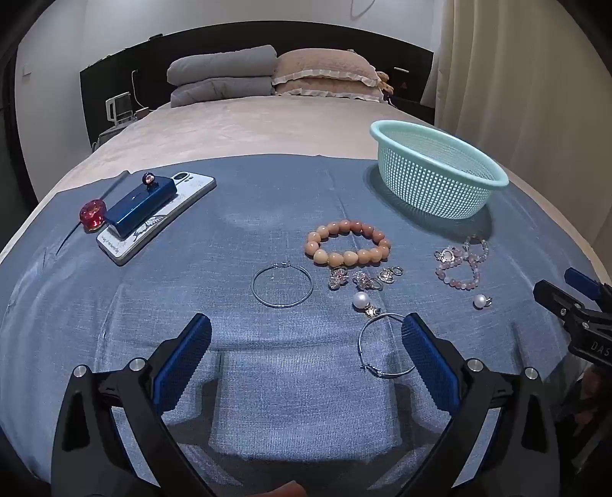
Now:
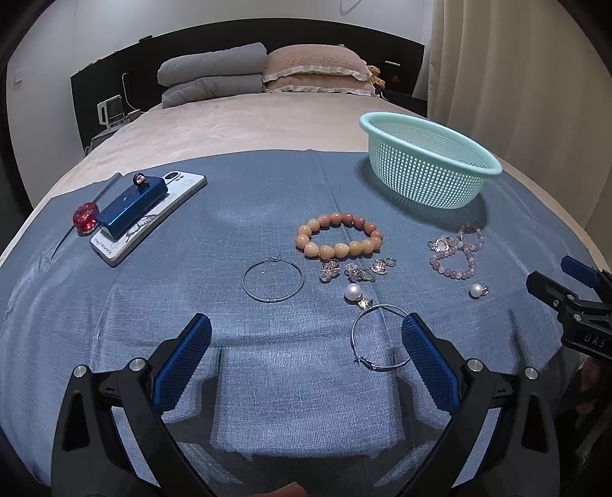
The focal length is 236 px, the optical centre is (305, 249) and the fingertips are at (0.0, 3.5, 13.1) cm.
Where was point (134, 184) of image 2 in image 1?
[143, 184]
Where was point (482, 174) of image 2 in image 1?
[489, 186]
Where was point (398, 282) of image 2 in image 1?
[405, 291]
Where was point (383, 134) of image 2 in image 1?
[392, 143]
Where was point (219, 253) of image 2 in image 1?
[228, 257]
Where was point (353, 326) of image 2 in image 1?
[361, 334]
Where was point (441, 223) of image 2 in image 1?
[448, 233]
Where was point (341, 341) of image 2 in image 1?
[348, 348]
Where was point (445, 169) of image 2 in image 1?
[453, 180]
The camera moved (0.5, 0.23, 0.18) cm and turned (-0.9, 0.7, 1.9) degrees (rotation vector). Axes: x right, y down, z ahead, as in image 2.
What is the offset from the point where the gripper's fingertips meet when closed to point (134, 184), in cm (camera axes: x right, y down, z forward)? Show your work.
In image 1: (143, 184)
Lens distortion: too large to triangulate
Depth ~ 22.5 cm
Right of the camera ~ -21.0 cm
Down from the camera ~ -7.9 cm
From the fingertips = (right, down, depth) - fingertips = (-21.0, -7.9, 22.5) - (0.0, 3.5, 13.1) = (-21.0, -11.4, 9.4) cm
Between the fingers? no
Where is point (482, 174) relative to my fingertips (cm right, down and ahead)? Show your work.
In image 1: (489, 186)
Lens distortion: too large to triangulate
Depth ~ 18.7 cm
Right of the camera ~ 18.7 cm
Down from the camera ~ -7.9 cm
From the fingertips = (right, down, depth) - fingertips = (18.7, -7.9, 18.7) - (0.0, 3.5, 13.1) = (18.7, -11.4, 5.6) cm
Between the fingers? no
